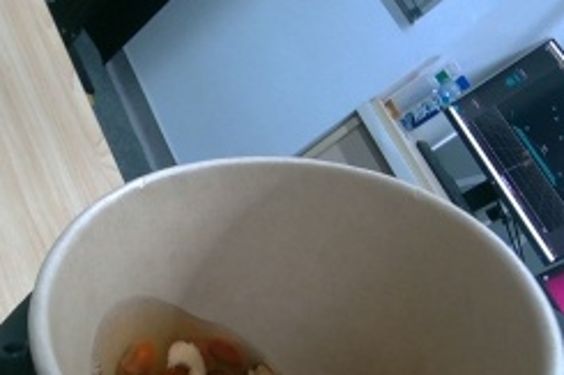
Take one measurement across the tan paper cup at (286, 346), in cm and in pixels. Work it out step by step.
Real size: about 7.1 cm
Edge pixels: (33, 348), (560, 344)
Size in the image = sqrt((560 - 33)^2 + (348 - 344)^2) = 527 px
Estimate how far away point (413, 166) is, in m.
1.331
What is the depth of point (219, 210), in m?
0.108
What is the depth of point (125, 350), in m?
0.098
